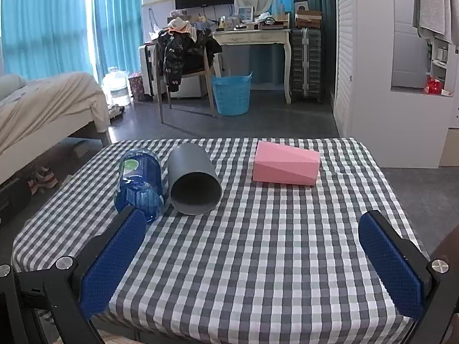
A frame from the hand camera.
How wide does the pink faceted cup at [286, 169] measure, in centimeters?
5.7 cm.
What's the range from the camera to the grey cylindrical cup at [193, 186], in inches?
14.7 in.
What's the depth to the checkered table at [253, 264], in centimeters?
25.6 cm.
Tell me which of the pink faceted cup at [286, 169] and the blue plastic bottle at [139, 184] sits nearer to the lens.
The blue plastic bottle.
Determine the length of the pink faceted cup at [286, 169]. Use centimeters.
9.6 cm.
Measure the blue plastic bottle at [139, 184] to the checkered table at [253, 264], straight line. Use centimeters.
17.1 cm.
